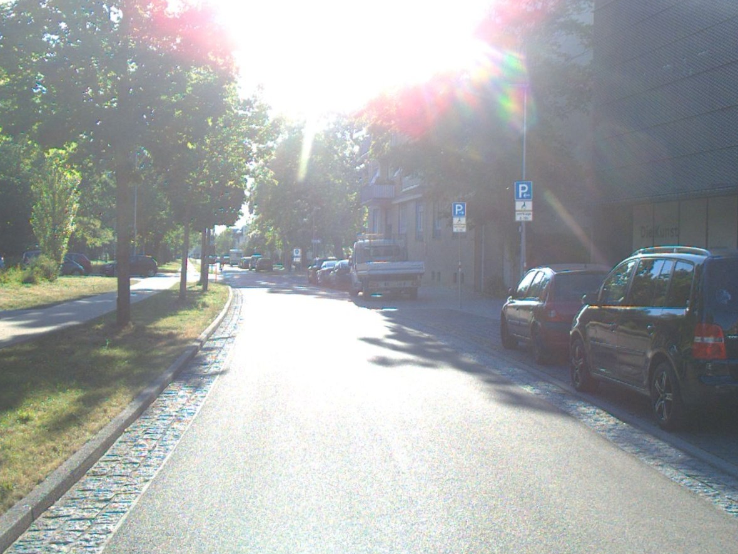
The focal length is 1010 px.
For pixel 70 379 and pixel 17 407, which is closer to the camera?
pixel 17 407

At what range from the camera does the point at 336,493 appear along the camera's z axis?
7.41 m

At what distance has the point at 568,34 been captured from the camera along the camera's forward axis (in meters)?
44.0

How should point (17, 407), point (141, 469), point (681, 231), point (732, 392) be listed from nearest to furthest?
1. point (141, 469)
2. point (732, 392)
3. point (17, 407)
4. point (681, 231)

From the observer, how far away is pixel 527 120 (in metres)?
35.5

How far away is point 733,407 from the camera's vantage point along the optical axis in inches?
349

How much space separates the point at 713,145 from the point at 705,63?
232 cm

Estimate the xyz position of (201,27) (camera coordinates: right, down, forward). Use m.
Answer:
(-2.84, -4.00, 16.90)

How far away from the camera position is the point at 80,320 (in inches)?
906

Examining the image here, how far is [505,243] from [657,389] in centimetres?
3080

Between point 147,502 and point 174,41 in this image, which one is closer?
point 147,502

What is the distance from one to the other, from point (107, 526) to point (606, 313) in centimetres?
679

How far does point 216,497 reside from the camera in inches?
288

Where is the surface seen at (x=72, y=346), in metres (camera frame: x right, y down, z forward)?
(-5.02, 1.12, 16.95)

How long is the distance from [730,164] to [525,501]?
2262 centimetres

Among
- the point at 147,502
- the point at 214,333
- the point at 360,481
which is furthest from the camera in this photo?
the point at 214,333

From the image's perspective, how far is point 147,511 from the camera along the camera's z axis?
693cm

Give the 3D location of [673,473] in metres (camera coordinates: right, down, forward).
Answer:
(2.48, 1.53, 8.36)

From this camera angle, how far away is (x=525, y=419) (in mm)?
10545

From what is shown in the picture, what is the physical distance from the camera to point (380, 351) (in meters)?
17.3

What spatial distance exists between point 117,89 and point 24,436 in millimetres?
10449

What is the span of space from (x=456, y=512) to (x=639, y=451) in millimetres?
2969

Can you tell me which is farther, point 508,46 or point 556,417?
point 508,46
